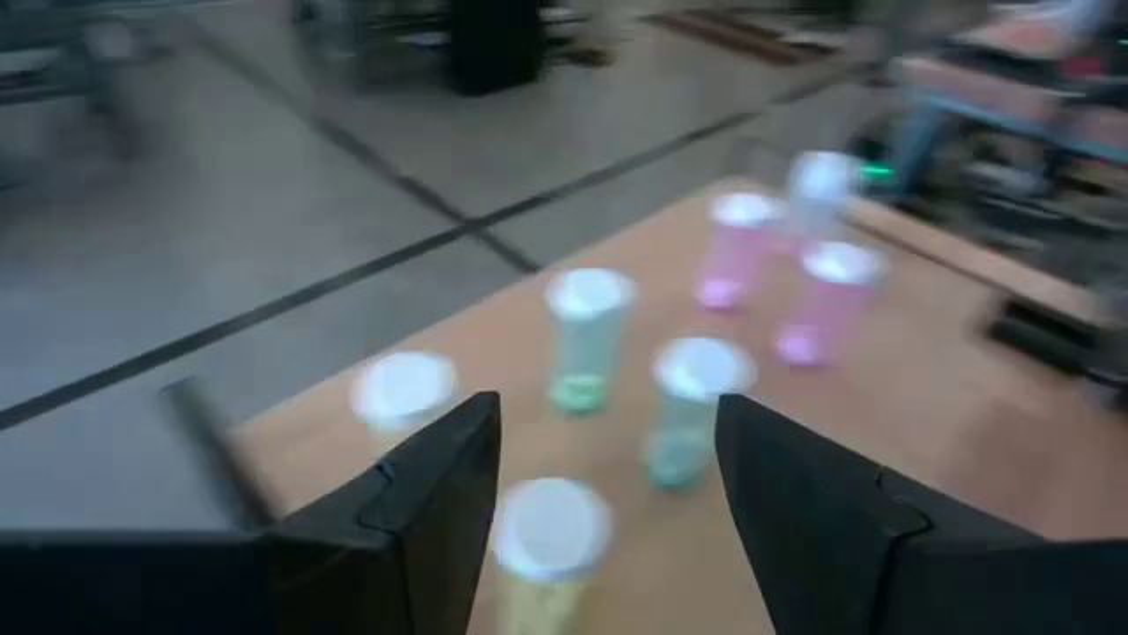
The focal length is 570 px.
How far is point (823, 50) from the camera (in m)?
4.172
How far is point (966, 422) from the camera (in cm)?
46.3
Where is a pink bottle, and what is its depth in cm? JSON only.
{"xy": [843, 267], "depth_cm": 25.0}
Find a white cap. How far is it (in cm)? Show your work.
Location: (554, 521)
Endpoints: (545, 582), (562, 479)
Span in the image = √((562 - 545)² + (582 - 479)²) = 104 px
True span ≈ 2.6 cm
Depth = focal length × true span / span in the image = 570 × 2.6 / 104 = 14.2 cm
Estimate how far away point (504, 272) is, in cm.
193.7
